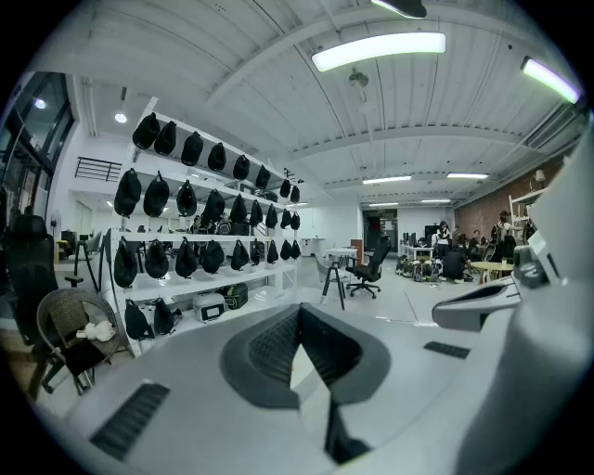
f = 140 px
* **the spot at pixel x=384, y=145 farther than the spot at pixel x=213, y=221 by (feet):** 4
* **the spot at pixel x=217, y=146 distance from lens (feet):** 3
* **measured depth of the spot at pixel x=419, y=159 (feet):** 8
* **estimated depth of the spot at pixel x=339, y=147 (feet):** 7
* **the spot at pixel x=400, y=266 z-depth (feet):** 11
